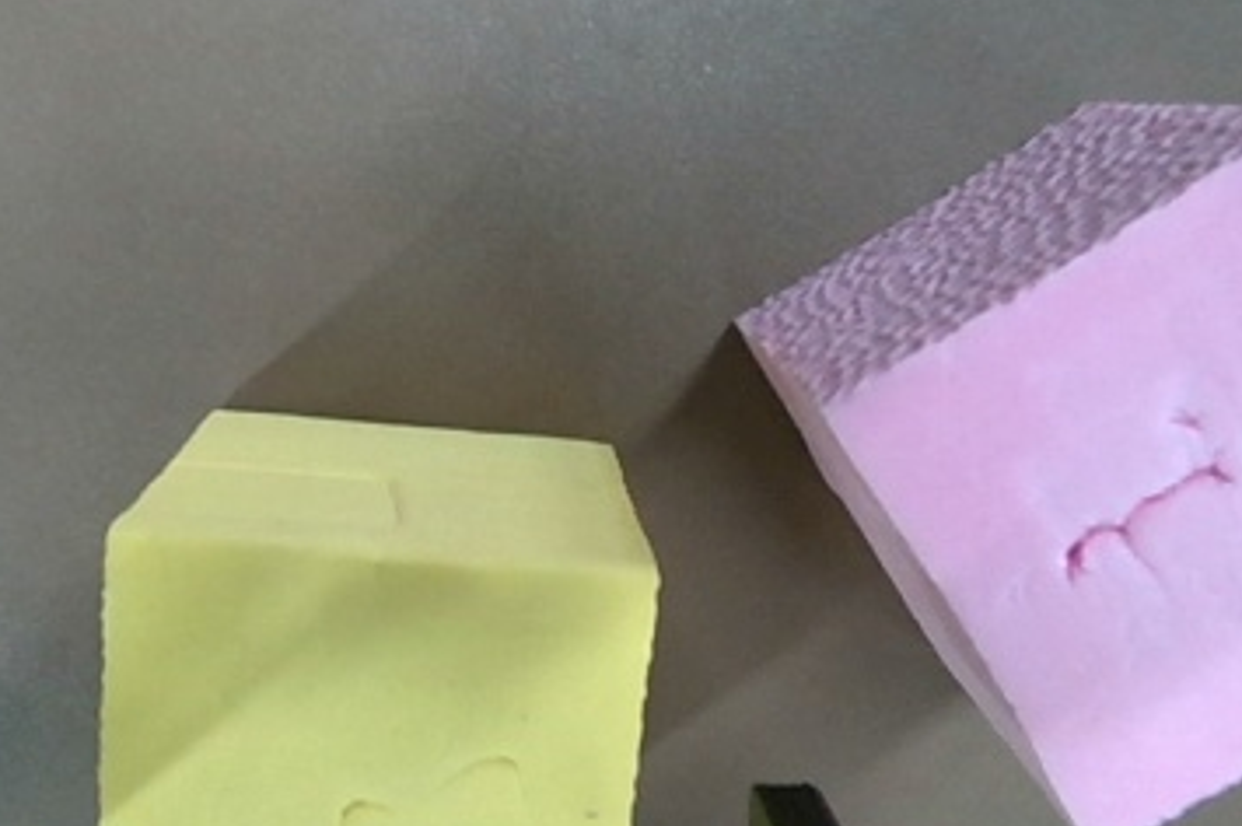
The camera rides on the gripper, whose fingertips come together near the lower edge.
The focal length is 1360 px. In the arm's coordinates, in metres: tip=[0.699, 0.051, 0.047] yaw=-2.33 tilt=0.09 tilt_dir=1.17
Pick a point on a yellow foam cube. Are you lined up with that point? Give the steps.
Yellow foam cube: pixel (379, 631)
Going straight down, the gripper lands at: (349, 813)
Offset right in the picture ~ 0.005 m
Offset up in the picture ~ 0.027 m
Picture right, in the arm's axes = (cos(yaw), sin(yaw)) = (cos(-2.33), sin(-2.33)) = (-0.688, -0.725)
Picture up, in the arm's axes = (-sin(yaw), cos(yaw)) = (0.725, -0.688)
Move = offset right * picture right + offset up * picture up = 0.005 * (-0.688, -0.725) + 0.027 * (0.725, -0.688) = (0.016, -0.022) m
New position = tip + move = (0.699, 0.051) + (0.016, -0.022) = (0.715, 0.029) m
Distance to move = sqrt(0.016**2 + (-0.022)**2) = 0.027 m
Lined up (within 0.02 m)? 0.027 >= 0.02, so no
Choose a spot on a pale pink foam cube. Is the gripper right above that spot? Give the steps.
Pale pink foam cube: pixel (1135, 404)
Going straight down, the gripper lands at: (349, 813)
Offset right in the picture ~ 0.087 m
Offset up in the picture ~ 0.052 m
Picture right, in the arm's axes = (cos(yaw), sin(yaw)) = (cos(-2.33), sin(-2.33)) = (-0.688, -0.725)
Picture up, in the arm's axes = (-sin(yaw), cos(yaw)) = (0.725, -0.688)
Move = offset right * picture right + offset up * picture up = 0.087 * (-0.688, -0.725) + 0.052 * (0.725, -0.688) = (-0.022, -0.099) m
New position = tip + move = (0.699, 0.051) + (-0.022, -0.099) = (0.677, -0.048) m
Distance to move = sqrt((-0.022)**2 + (-0.099)**2) = 0.101 m
Lined up (within 0.02 m)? 0.101 >= 0.02, so no
